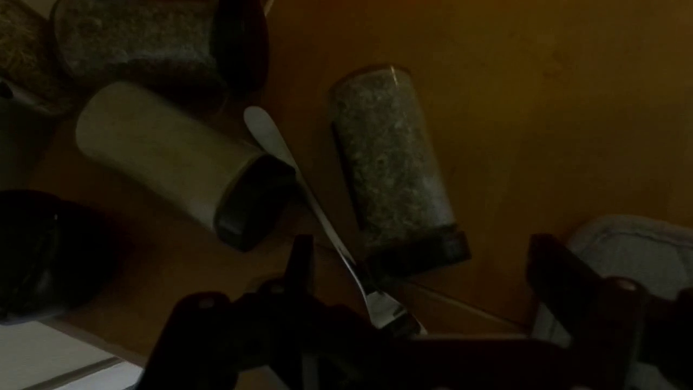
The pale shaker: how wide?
3.7 cm
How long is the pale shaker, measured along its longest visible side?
Roughly 9.3 cm.
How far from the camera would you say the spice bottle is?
Estimated at 16.5 cm.
